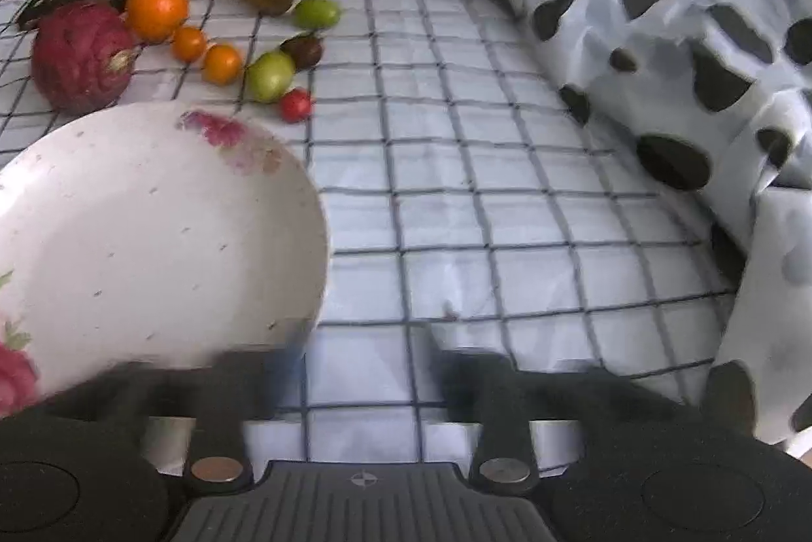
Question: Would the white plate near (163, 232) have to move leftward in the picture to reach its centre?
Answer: no

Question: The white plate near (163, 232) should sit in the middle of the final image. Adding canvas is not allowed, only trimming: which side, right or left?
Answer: right

